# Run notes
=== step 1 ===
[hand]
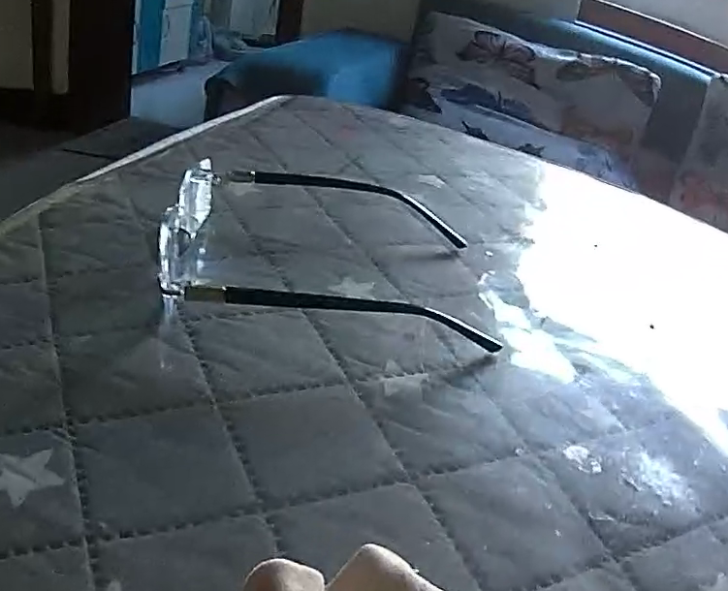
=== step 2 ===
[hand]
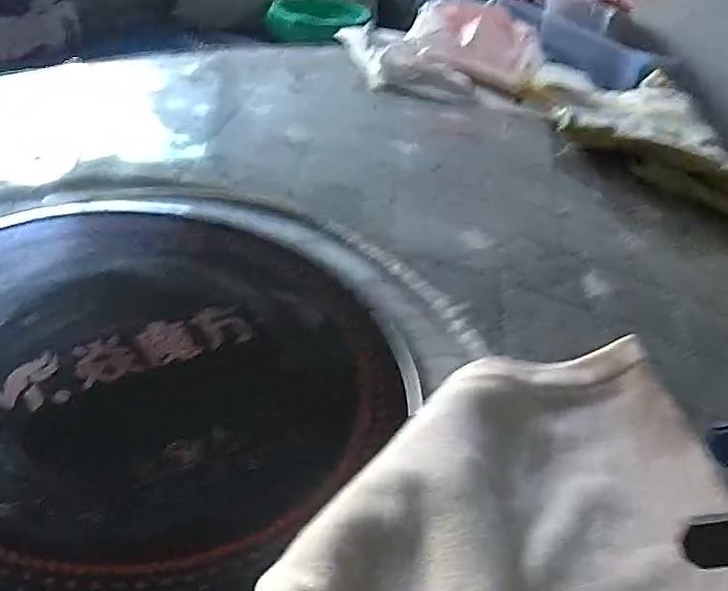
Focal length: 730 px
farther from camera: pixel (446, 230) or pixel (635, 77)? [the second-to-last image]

pixel (635, 77)

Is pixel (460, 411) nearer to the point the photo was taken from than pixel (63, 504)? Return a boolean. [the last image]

false

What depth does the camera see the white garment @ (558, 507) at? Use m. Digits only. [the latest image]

0.232

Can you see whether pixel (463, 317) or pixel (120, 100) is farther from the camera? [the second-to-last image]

pixel (120, 100)

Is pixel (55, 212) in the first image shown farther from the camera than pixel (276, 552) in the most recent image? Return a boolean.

true

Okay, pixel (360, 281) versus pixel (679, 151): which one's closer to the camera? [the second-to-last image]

pixel (360, 281)

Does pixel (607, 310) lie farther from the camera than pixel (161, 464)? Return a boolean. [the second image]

true

